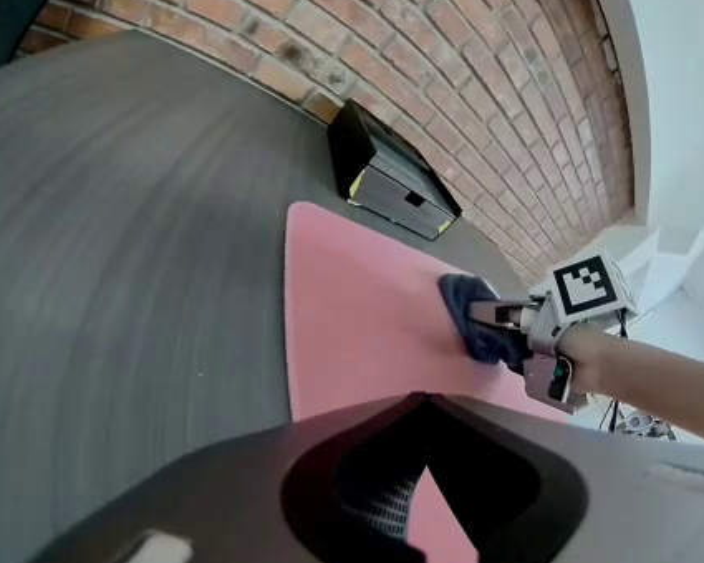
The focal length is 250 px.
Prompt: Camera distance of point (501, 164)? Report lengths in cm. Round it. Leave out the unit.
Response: 59

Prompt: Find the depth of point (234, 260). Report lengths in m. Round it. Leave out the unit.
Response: 0.18

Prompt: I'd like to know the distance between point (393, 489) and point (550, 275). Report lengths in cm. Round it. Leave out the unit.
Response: 24

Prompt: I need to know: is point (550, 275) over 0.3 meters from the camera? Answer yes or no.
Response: No

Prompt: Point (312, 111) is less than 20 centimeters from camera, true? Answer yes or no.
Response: No

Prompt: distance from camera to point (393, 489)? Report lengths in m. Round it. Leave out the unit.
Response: 0.08

